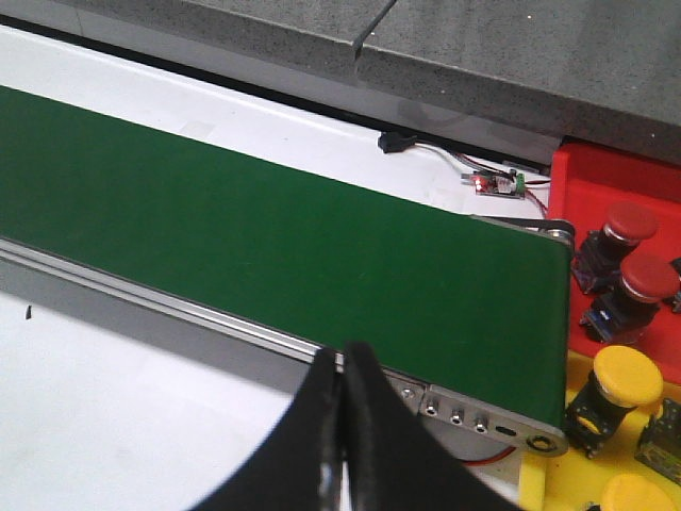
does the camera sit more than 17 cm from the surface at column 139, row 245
Yes
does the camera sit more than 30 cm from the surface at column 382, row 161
Yes
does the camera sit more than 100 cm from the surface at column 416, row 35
No
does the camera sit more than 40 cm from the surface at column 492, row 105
Yes
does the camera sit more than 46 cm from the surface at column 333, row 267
No
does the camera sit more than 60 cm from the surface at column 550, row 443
No
